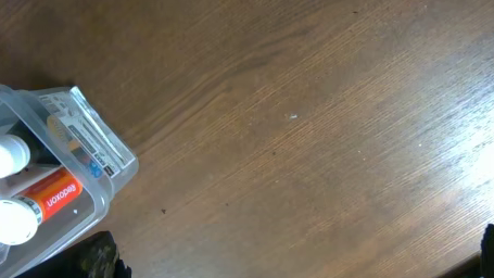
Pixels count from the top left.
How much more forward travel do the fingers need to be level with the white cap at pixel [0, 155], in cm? 14.6 cm
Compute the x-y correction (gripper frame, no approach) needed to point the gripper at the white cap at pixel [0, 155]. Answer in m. left by 0.207 m; down by 0.056 m
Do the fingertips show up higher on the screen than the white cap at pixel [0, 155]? no
